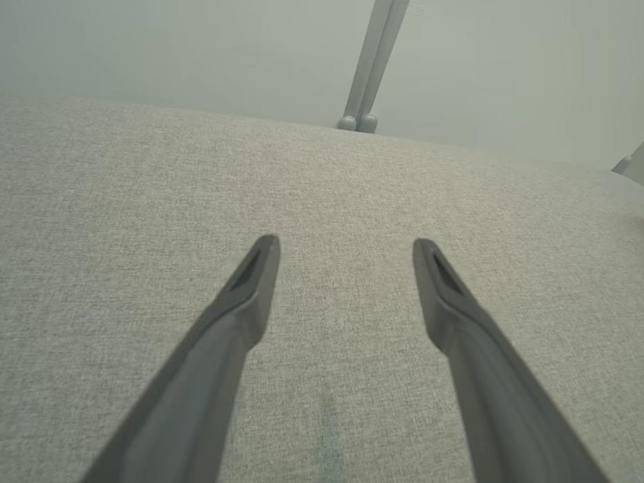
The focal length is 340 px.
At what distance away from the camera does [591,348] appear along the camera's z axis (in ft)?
0.731

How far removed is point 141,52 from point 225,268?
512mm

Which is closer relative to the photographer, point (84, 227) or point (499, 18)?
point (84, 227)

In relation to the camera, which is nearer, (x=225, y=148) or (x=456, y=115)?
(x=225, y=148)

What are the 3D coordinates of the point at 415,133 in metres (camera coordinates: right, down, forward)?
(0.217, -0.250, 0.757)

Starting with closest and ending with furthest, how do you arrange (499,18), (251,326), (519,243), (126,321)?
(251,326) → (126,321) → (519,243) → (499,18)

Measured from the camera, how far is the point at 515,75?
0.700 metres

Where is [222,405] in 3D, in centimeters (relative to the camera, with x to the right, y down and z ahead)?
(-2.0, 3.3, 6.9)

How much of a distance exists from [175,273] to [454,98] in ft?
2.370

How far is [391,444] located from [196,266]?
5.50 inches

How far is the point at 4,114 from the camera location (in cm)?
26.2

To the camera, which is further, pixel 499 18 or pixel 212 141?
pixel 499 18

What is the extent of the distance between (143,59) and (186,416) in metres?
0.634

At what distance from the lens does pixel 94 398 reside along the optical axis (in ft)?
0.480

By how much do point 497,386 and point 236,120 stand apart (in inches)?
13.27

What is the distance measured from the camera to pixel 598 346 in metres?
0.225

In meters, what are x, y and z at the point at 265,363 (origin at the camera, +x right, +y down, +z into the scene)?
(-0.028, 0.061, 0.171)

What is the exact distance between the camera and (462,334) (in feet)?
0.235

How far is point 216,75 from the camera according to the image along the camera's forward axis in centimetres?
57.8

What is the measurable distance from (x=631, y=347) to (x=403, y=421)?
0.200 m

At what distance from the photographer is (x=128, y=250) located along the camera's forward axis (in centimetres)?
19.7

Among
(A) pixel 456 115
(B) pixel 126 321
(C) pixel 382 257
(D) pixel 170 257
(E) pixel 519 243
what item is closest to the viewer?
(B) pixel 126 321

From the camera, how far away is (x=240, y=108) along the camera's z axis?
62.8 centimetres
